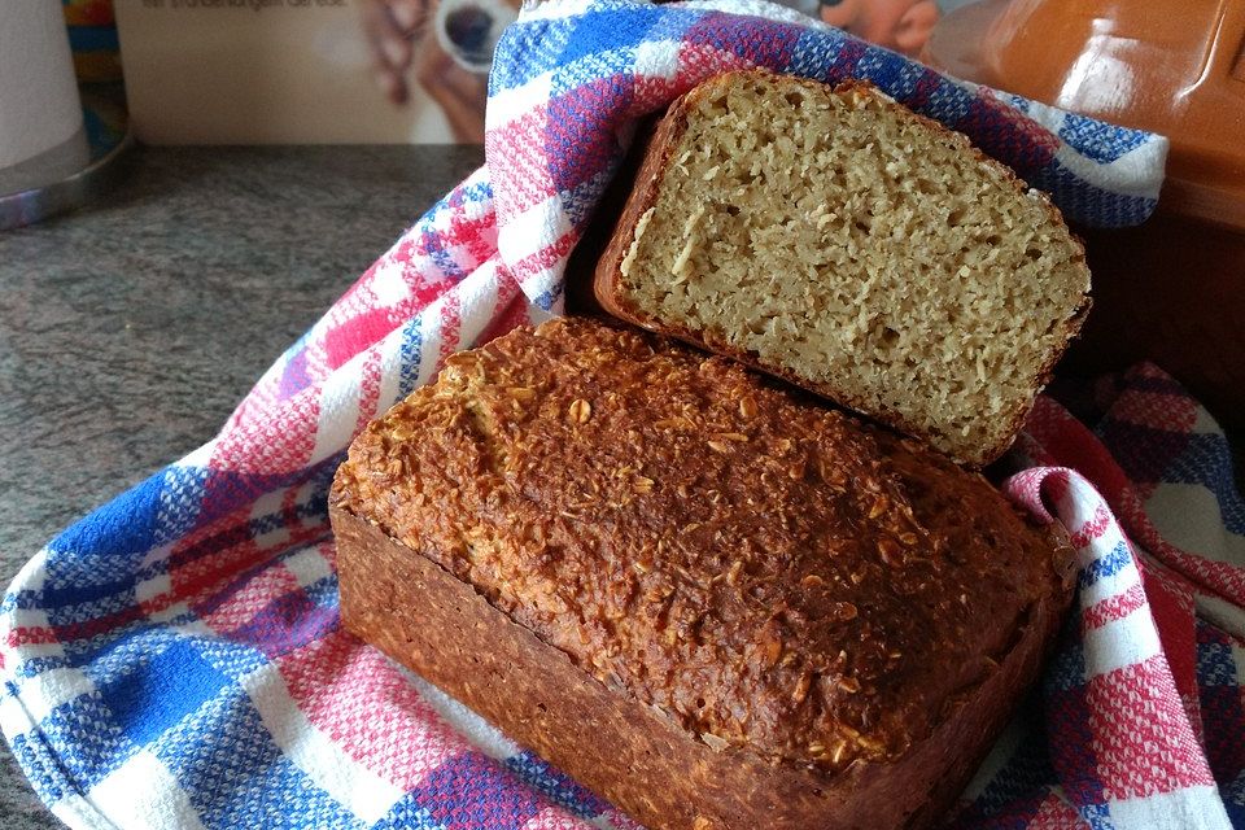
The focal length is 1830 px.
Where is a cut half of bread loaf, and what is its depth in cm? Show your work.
Location: (851, 257)
Edges: (641, 167), (1065, 346)
Span in pixels = sqrt((1065 - 641)**2 + (346 - 167)**2) = 460 px
True span ~ 11.0 cm
Distance = focal length * true span / span in pixels = 1830 * 11.0 / 460 = 43.8 cm
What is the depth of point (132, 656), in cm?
45.1
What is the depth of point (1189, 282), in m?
0.489
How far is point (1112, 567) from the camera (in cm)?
43.2
